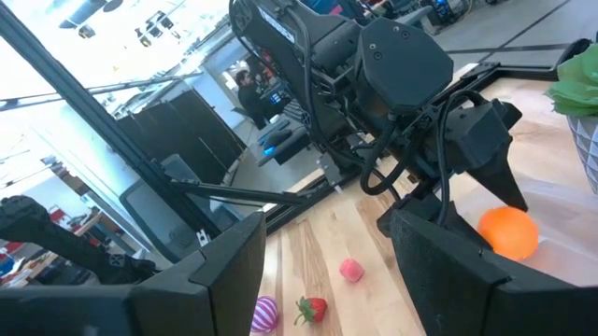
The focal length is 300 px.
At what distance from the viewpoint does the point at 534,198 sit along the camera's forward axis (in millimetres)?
360

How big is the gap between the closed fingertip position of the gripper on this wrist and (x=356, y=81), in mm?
201

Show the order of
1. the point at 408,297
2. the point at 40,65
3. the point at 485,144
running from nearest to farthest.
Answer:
the point at 485,144
the point at 408,297
the point at 40,65

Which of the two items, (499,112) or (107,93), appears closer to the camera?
(499,112)

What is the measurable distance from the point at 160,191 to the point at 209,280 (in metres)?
0.67

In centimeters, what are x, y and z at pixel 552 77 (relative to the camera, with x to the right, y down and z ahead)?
(43.1, -15.7, 51.2)

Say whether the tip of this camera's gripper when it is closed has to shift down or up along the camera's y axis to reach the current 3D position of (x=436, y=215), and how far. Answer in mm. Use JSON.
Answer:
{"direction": "down", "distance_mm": 24}

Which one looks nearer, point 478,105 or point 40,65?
point 478,105

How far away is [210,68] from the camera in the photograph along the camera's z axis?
4.58 meters

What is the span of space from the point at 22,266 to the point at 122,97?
91.04 inches

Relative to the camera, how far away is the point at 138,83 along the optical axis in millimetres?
4184

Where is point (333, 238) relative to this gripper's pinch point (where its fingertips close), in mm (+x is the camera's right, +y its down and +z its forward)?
(50, 107, 444)

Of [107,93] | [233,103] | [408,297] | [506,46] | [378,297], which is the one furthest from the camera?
[233,103]

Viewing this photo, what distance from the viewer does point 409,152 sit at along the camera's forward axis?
297 millimetres

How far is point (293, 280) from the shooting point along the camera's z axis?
52.6 cm

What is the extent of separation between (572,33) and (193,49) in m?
4.29

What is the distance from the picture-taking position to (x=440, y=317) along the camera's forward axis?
0.08 metres

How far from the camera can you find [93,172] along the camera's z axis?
359.4 cm

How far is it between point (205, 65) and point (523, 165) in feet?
15.58

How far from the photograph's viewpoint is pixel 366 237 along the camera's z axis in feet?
1.63

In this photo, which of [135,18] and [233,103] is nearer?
[135,18]

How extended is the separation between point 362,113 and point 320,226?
0.35 m

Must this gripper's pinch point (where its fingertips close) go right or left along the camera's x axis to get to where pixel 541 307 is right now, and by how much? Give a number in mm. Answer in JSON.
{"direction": "right", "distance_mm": 27}

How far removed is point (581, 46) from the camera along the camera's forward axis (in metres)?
0.49

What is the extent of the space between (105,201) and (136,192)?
2270 mm

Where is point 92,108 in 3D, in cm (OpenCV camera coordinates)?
(-41.3, -12.2, 59.8)

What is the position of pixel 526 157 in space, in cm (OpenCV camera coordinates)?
(31.6, -1.8, 41.9)
